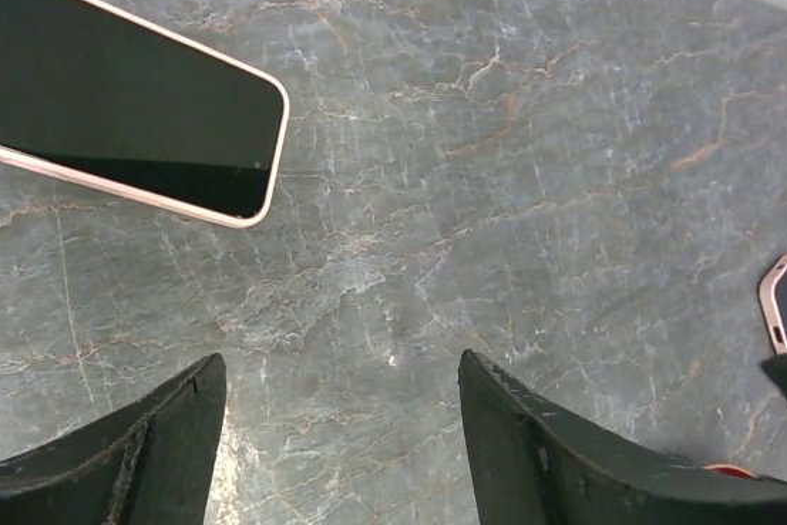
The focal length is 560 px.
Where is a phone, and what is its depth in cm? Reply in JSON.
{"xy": [86, 91], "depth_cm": 22.7}
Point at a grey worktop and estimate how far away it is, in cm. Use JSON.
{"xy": [481, 168], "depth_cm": 34.8}
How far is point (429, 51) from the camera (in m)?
0.328
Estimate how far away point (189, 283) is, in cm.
26.0
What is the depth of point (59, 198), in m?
0.232
